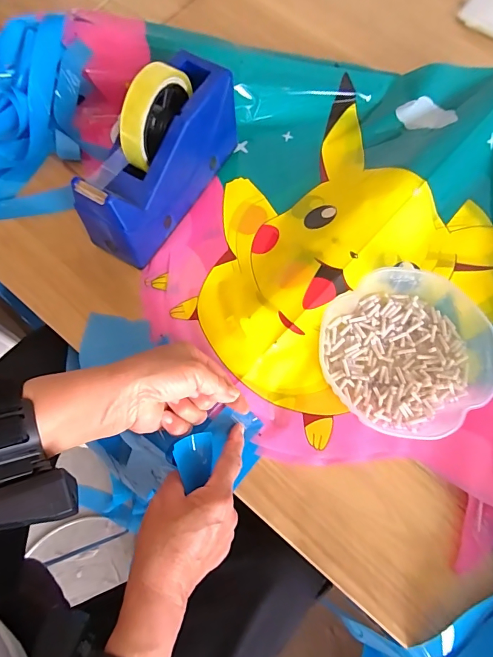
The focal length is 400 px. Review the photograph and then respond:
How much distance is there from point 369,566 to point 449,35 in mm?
694

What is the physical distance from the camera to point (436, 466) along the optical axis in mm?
364

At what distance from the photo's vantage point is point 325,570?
1.101 ft

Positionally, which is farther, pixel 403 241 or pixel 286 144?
pixel 286 144

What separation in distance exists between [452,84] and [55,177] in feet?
1.571

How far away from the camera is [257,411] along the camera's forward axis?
1.253 feet

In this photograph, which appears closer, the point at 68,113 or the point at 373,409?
the point at 373,409

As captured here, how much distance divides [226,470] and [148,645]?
0.129 metres

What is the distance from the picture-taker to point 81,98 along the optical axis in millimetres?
507

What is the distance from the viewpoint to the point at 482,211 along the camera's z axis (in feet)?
1.510

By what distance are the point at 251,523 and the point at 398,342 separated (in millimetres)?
230

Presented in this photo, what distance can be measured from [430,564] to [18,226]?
1.810ft

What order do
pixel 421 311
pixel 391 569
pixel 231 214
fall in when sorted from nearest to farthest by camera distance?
pixel 391 569 → pixel 421 311 → pixel 231 214

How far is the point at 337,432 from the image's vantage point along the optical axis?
1.233 feet

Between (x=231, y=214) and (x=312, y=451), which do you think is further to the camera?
(x=231, y=214)

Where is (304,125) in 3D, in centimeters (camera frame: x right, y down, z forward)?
(7.1, -24.8, 51.7)

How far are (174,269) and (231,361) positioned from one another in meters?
0.127

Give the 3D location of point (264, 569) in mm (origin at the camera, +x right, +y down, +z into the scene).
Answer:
(16, 223, 347)

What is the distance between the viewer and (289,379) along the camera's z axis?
39.4 cm

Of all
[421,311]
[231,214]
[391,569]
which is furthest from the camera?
[231,214]

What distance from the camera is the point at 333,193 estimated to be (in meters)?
0.469

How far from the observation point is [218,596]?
13.31 inches

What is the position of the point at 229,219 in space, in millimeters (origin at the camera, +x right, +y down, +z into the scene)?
(-20, -123, 469)
